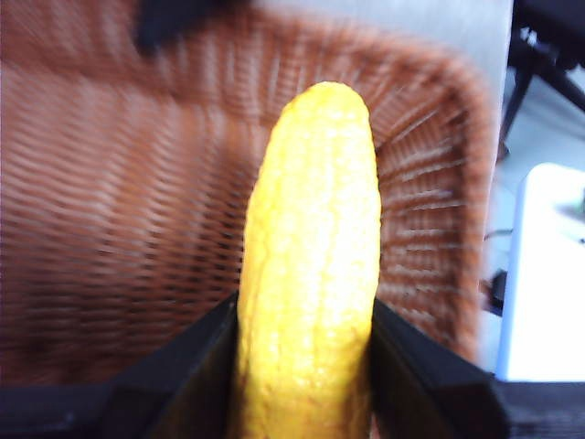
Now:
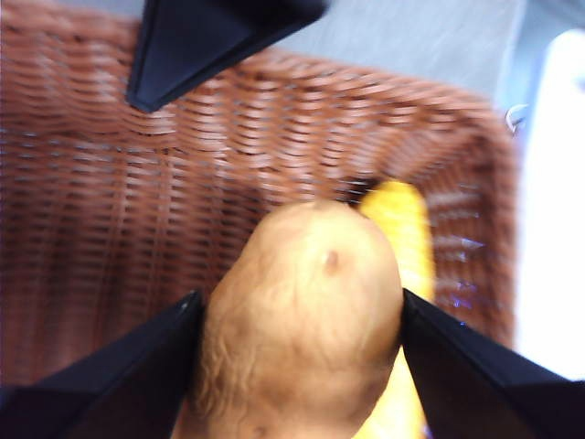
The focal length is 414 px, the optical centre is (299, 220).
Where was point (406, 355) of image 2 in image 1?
on the gripper
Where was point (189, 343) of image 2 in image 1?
on the gripper
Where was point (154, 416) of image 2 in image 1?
on the gripper
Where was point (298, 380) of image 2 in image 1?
out of view
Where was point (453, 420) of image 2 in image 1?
on the gripper
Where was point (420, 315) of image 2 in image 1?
on the gripper
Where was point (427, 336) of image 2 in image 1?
on the gripper
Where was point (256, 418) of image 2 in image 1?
out of view
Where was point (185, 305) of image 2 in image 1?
on the gripper
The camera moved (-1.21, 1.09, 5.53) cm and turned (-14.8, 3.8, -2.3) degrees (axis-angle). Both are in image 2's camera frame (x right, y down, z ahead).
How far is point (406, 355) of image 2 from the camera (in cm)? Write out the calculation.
Same point in image 1: it moves with the camera, so can't triangulate
Depth by eye: about 12.1 cm
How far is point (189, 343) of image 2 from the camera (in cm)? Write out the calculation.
Same point in image 1: it moves with the camera, so can't triangulate
Depth by eye: about 11.7 cm
